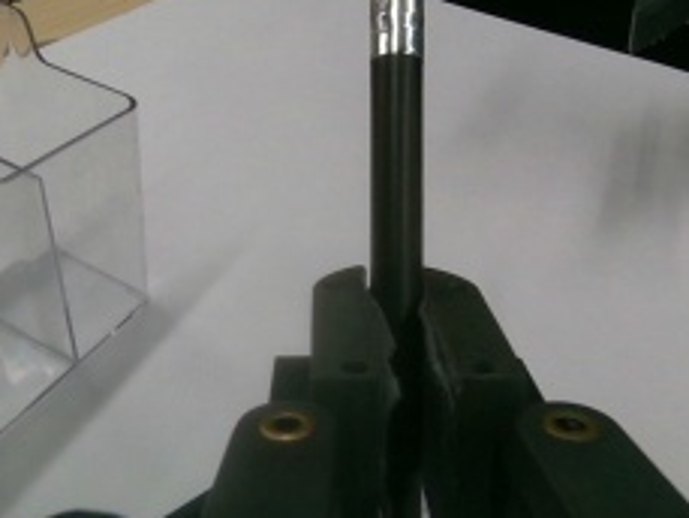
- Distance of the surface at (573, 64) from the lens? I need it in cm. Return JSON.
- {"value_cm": 49.5}
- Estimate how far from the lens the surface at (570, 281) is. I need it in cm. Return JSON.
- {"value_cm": 30.4}
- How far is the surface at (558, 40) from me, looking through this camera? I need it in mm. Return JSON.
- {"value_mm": 529}
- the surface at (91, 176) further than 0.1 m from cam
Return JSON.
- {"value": true}
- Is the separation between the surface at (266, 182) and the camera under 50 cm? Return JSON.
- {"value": true}
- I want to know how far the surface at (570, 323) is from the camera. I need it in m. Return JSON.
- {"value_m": 0.283}
